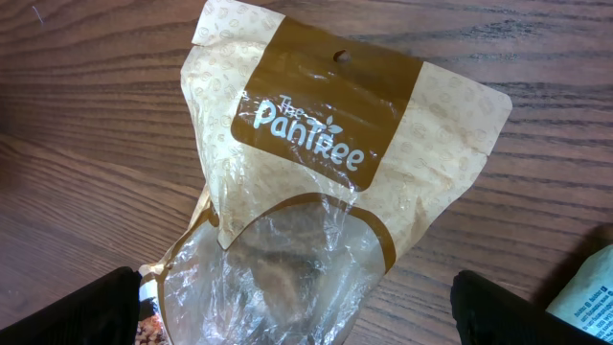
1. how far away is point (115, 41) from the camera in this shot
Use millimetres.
Roughly 199 millimetres.
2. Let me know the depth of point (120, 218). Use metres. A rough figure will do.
Close to 0.23 metres.
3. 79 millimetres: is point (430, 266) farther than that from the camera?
Yep.
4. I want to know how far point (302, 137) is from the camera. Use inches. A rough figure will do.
I'd estimate 6 inches.
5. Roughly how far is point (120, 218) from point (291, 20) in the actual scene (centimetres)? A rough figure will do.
Estimated: 19 centimetres.
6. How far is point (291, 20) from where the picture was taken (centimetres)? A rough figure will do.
That's 15 centimetres.
